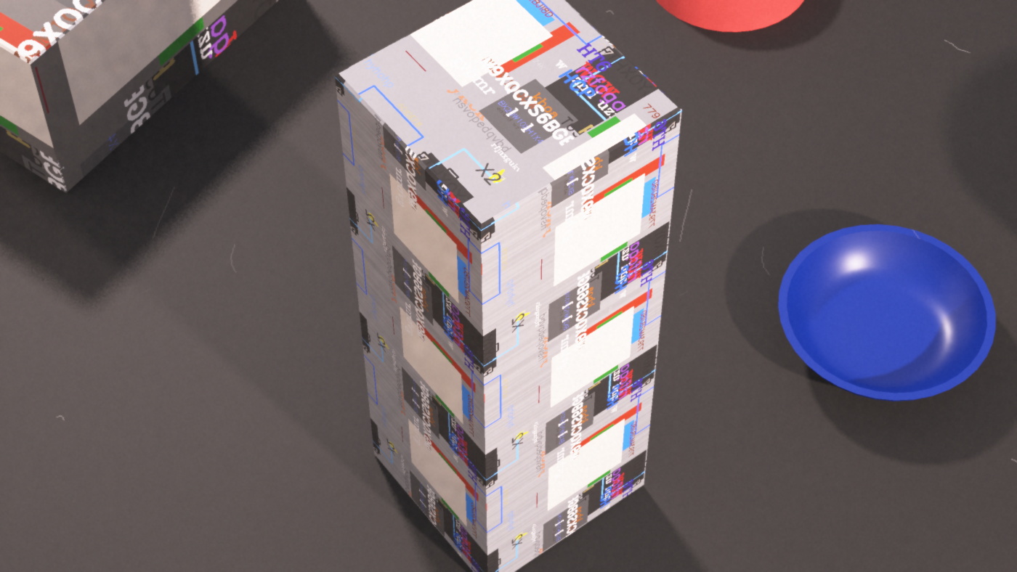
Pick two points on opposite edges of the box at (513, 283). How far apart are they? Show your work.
Physical size ≈ 9.7 cm
Edge pixels: (358, 299), (665, 268)
Size in pixels = √((665 − 358)² + (299 − 268)²) = 309 px
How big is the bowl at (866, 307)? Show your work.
Physical size ≈ 7.6 cm
Edge pixels: (781, 286), (993, 339)
Size in pixels = √((993 − 781)² + (339 − 286)²) = 219 px
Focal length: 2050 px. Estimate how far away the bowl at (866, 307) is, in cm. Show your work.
Depth = focal length × physical size ÷ size in pixels = 2050 × 7.6 ÷ 219 = 71.1 cm
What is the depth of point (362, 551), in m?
0.687
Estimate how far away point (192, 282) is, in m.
0.753
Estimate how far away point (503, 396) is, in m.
0.590
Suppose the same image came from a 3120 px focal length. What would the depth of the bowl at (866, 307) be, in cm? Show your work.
Depth = focal length × physical size ÷ size in pixels = 3120 × 7.6 ÷ 219 = 108.3 cm
